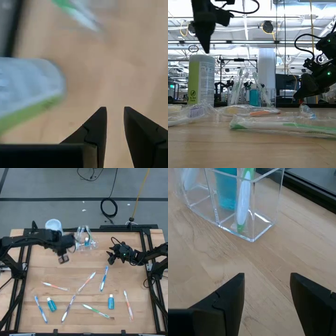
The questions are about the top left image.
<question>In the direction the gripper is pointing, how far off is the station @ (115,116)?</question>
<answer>About 158 millimetres.</answer>
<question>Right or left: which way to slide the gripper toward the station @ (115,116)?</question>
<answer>My answer: right.</answer>
